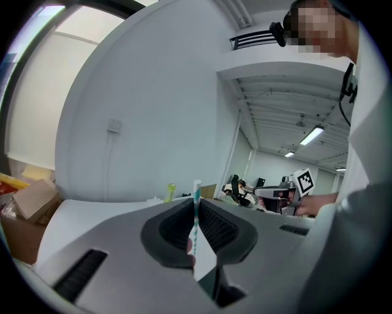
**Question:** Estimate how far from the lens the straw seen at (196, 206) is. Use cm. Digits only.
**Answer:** 9.6

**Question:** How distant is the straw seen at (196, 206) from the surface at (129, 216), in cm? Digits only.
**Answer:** 6.7

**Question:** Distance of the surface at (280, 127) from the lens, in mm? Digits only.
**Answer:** 2332

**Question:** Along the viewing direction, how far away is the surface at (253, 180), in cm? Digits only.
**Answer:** 536.5

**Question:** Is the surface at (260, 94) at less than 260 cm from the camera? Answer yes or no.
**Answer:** yes

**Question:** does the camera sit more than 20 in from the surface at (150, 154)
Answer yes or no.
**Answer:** yes

